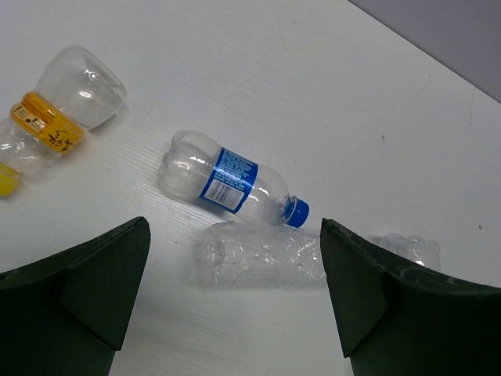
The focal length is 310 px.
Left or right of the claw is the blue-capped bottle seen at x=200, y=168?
left
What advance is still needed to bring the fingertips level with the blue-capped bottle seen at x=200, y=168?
4.5 inches
